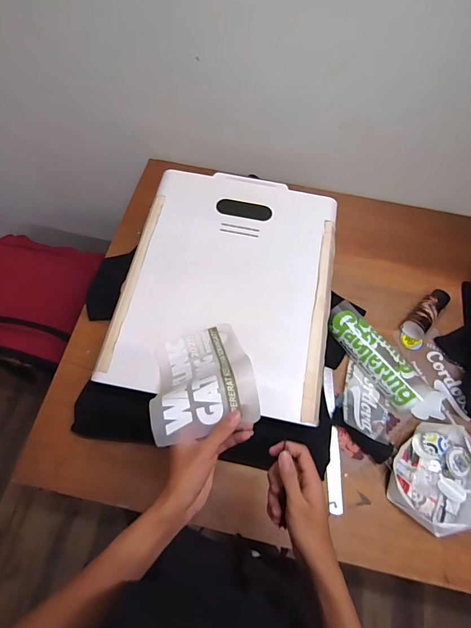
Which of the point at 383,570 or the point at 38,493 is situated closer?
the point at 383,570

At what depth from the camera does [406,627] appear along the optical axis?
1291 mm

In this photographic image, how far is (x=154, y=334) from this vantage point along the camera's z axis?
26.26 inches

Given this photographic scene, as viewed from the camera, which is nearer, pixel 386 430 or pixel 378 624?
pixel 386 430

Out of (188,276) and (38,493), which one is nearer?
(188,276)

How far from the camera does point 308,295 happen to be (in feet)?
2.338

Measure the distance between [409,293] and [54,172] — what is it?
5.889ft

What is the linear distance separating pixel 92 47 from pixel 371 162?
1486mm

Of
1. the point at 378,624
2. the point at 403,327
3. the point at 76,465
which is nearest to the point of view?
the point at 76,465

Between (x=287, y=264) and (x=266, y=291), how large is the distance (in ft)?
0.259

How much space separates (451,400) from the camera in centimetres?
81.9

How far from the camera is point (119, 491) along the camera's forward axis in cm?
72.5

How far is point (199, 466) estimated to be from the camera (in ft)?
1.419

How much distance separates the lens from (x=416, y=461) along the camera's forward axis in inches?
29.83

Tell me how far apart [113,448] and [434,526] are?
2.114 ft

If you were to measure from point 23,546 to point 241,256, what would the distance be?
1335 mm

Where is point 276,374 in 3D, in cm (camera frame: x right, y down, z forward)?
(7.3, 10.8, 65.5)

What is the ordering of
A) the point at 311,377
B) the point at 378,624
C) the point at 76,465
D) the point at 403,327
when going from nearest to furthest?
the point at 311,377, the point at 76,465, the point at 403,327, the point at 378,624

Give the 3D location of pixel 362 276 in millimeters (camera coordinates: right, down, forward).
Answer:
(337, -100, 961)

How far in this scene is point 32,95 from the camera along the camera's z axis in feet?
5.393

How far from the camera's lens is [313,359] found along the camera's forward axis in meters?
0.668

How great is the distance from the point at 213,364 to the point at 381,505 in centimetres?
45.1

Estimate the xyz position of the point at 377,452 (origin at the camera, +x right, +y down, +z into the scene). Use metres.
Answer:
(0.289, 0.283, 0.751)
